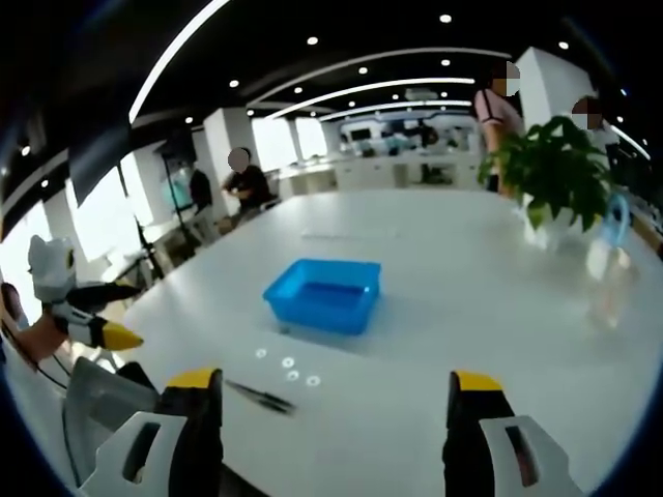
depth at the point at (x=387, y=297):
14.4 inches
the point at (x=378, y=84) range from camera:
126.7 inches
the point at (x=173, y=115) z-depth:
89.3 inches
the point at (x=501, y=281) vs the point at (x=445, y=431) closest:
the point at (x=445, y=431)
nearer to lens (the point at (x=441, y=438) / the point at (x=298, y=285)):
the point at (x=441, y=438)
